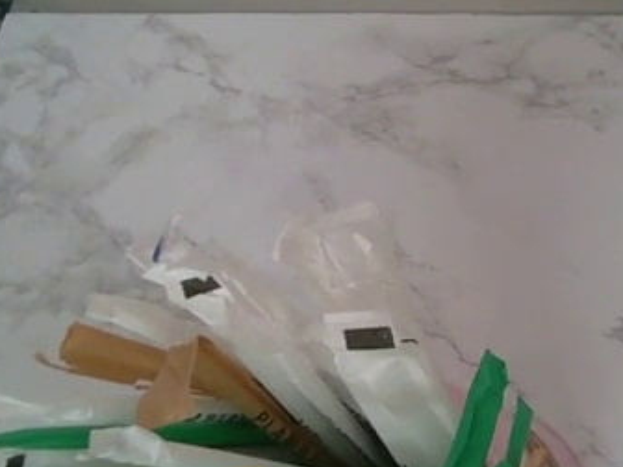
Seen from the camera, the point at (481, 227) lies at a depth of 378 millimetres.
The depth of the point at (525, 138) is 381 millimetres.
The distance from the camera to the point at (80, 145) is 554 millimetres.
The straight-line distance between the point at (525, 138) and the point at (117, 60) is 328 millimetres.
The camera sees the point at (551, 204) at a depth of 363 millimetres.
